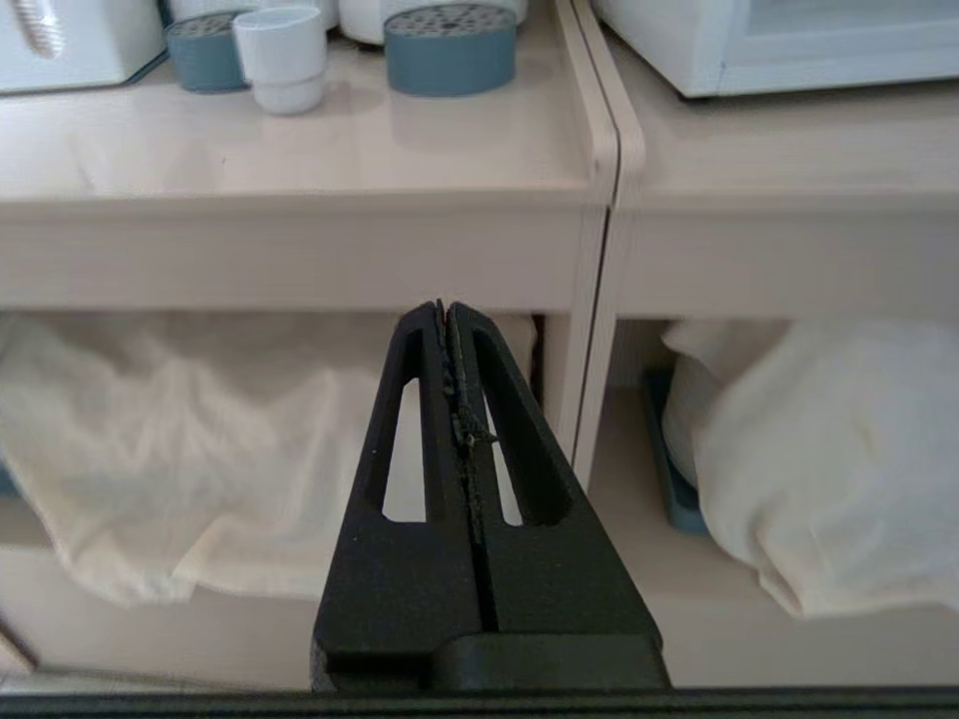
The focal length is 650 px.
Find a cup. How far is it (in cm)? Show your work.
Location: (280, 54)
Edge pixels: (240, 64), (327, 57)
Apparent size = √((327 − 240)² + (64 − 57)²) = 87 px
Physical size ≈ 7.2 cm
Distance = focal length × physical size / apparent size = 650 × 7.2 / 87 = 53.8 cm
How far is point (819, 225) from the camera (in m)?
0.401
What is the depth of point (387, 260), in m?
0.464
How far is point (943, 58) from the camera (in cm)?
45.7
